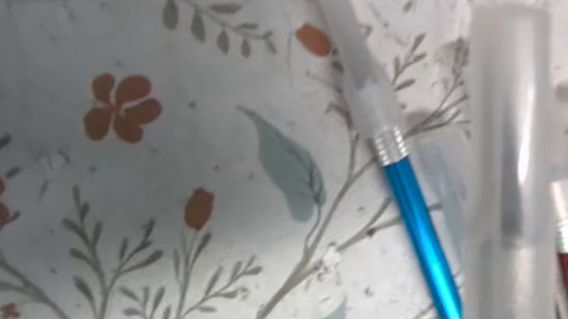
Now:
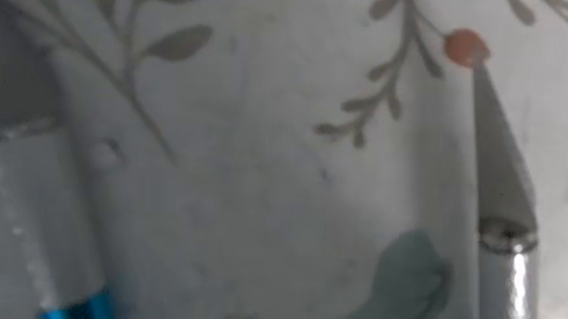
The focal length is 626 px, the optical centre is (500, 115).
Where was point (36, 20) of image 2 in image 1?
out of view
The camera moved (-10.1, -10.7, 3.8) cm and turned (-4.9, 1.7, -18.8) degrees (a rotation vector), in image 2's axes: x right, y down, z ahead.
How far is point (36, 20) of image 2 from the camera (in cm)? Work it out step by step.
In image 1: out of view, so can't triangulate
Depth by eye ≈ 7.3 cm
